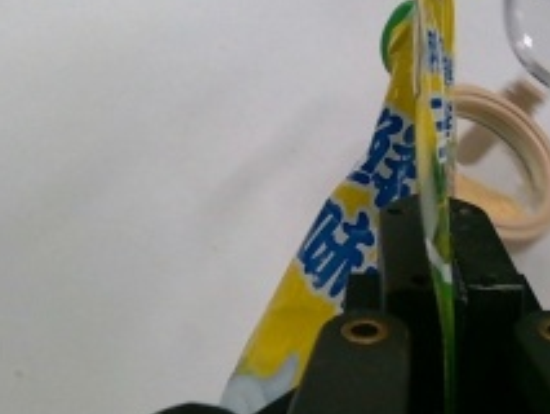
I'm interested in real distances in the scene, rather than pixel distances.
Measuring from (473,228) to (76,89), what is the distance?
26.3cm

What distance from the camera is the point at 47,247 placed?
0.872ft

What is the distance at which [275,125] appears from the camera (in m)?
0.329

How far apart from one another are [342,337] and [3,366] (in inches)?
8.04

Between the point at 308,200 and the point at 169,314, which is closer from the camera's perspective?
the point at 169,314

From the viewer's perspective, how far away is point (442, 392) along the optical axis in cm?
7.9

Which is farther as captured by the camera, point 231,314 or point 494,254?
point 231,314

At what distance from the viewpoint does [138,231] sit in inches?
10.95

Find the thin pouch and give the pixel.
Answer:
[411, 169]

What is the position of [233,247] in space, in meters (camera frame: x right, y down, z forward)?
(-0.019, 0.020, 0.284)

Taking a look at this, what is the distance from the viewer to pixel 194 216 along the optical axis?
0.289 metres

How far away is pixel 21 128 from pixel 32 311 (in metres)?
0.094

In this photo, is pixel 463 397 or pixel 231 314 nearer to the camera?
pixel 463 397

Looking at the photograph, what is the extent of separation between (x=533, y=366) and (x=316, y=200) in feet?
0.810

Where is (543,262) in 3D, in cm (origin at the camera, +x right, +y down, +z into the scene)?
(16.5, 3.4, 32.2)

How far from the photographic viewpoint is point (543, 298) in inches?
12.17

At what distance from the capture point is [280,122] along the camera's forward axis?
1.087ft

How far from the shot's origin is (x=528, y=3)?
22.8 centimetres
